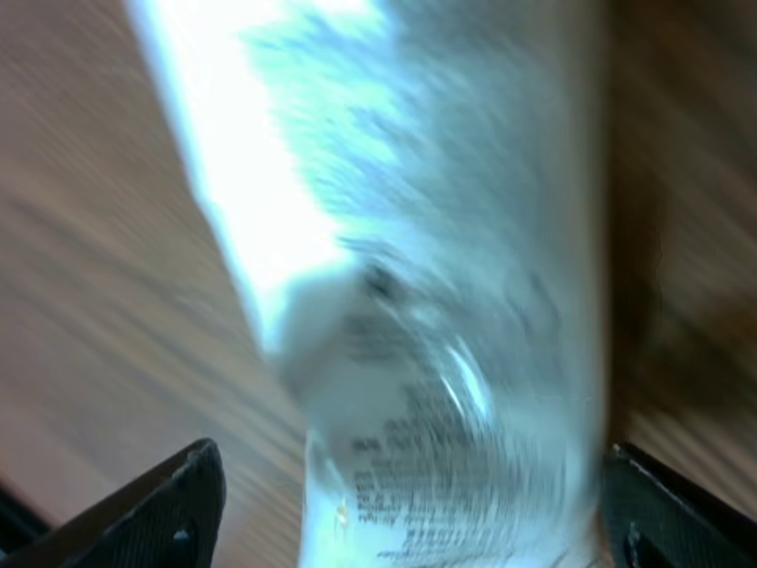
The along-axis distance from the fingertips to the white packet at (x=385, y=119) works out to 2.1 cm.
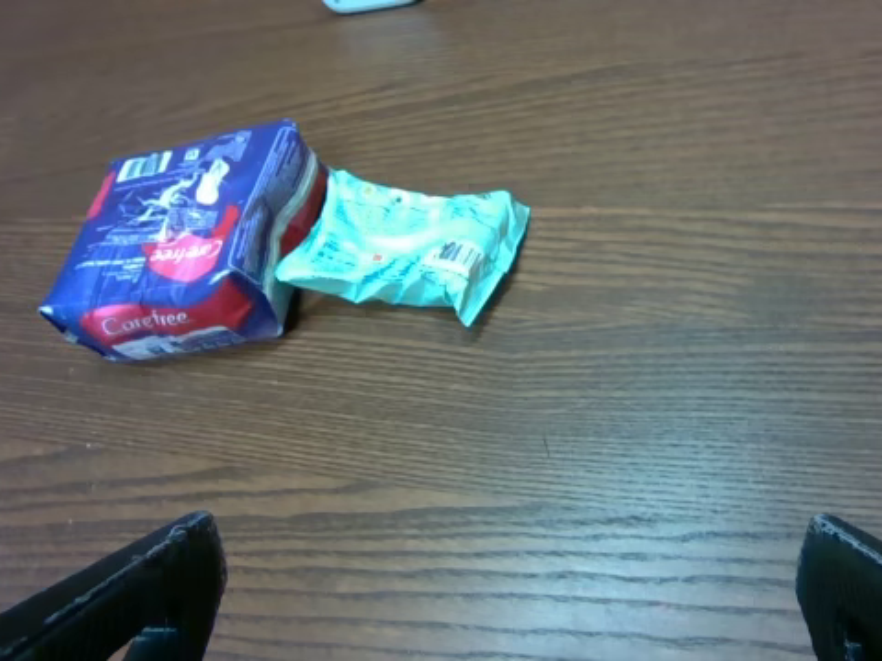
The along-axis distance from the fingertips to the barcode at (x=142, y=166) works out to 28.3 cm.
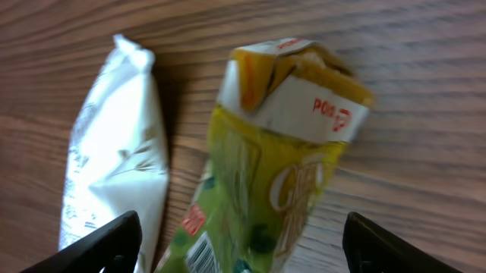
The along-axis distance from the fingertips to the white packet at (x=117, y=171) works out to 4.0 cm.
